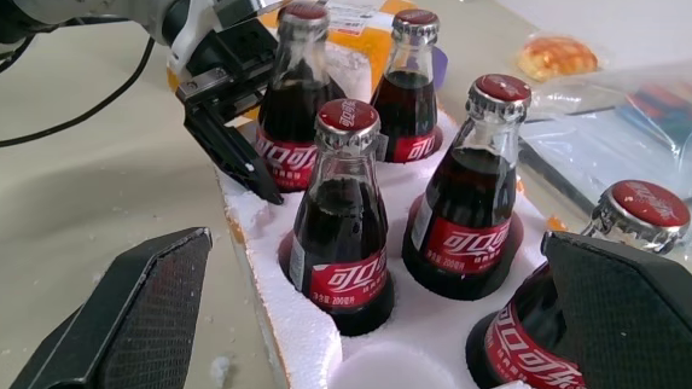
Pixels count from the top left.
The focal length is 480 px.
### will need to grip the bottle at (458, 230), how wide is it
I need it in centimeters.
4.4 cm

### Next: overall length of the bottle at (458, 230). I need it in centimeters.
11.9 cm

